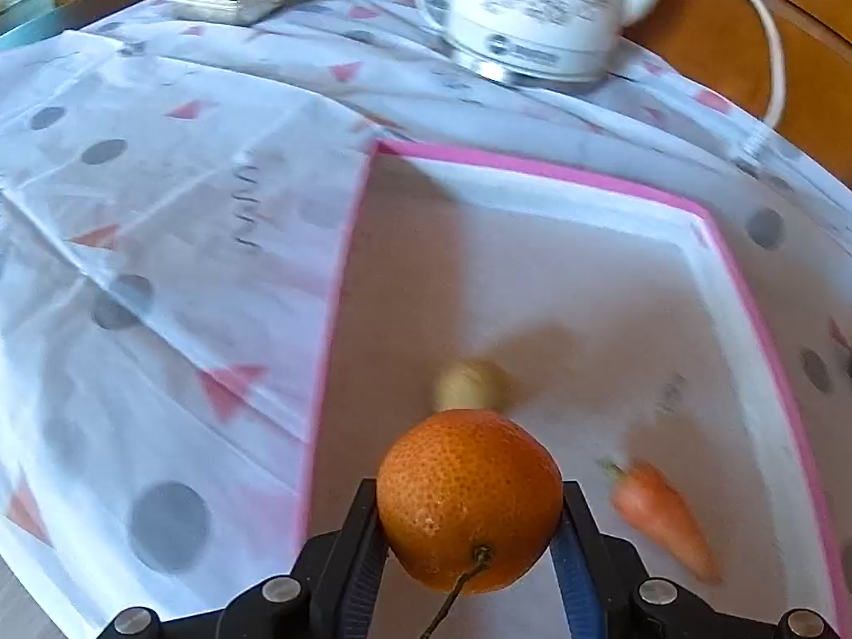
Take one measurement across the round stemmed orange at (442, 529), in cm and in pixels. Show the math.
Actual span ≈ 3.6 cm
Opposite edges: (386, 456), (490, 591)
Apparent span = sqrt((490 - 386)^2 + (591 - 456)^2) = 170 px
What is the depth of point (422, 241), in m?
0.230
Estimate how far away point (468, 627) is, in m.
0.141
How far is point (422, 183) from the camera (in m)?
0.242
